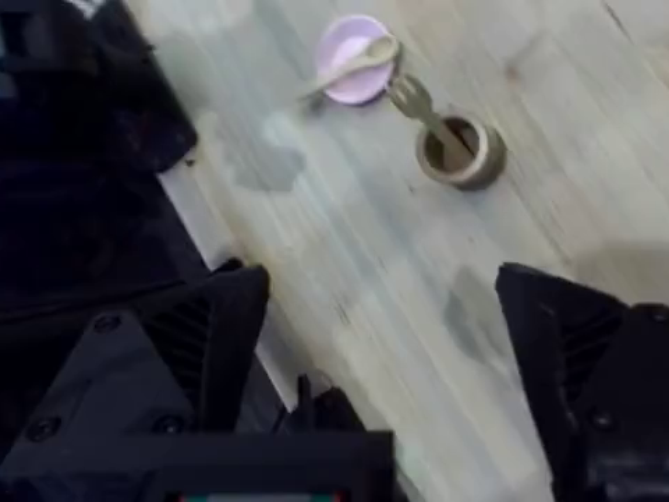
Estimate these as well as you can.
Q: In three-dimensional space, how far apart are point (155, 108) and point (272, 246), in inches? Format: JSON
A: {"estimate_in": 7.9}
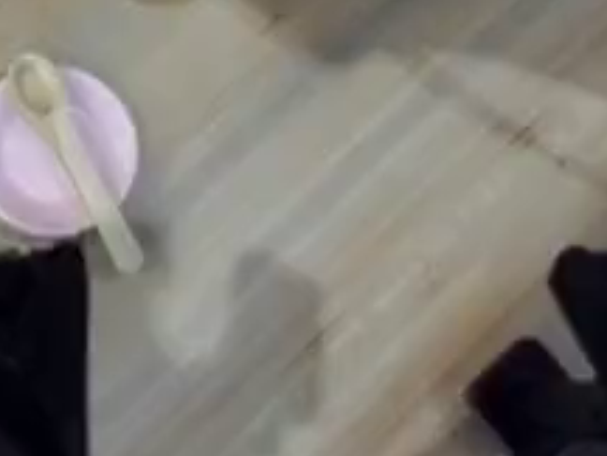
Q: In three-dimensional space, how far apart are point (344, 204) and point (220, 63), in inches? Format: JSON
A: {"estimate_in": 3.6}
